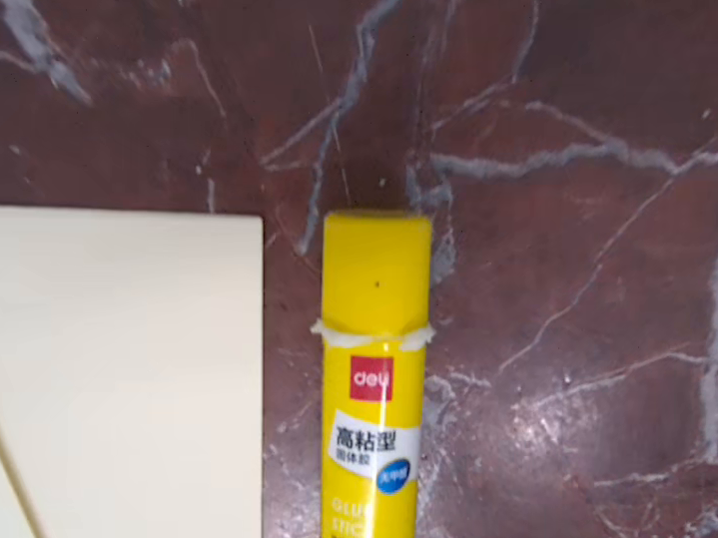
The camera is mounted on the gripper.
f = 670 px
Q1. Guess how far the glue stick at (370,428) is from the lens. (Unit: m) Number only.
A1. 0.158

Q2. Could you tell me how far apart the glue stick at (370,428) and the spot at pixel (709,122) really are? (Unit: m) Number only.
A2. 0.111

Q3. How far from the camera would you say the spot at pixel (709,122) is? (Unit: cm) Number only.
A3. 17.3

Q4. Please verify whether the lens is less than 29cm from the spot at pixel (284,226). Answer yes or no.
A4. yes

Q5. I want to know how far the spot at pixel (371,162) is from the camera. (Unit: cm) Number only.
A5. 17.3

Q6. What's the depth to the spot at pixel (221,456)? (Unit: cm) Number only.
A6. 18.3

